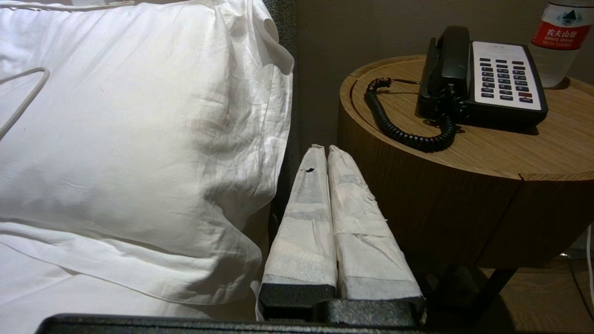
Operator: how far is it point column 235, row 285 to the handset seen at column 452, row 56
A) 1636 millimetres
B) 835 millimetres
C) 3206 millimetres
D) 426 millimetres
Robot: D
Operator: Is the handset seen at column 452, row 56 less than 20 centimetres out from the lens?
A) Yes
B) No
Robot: B
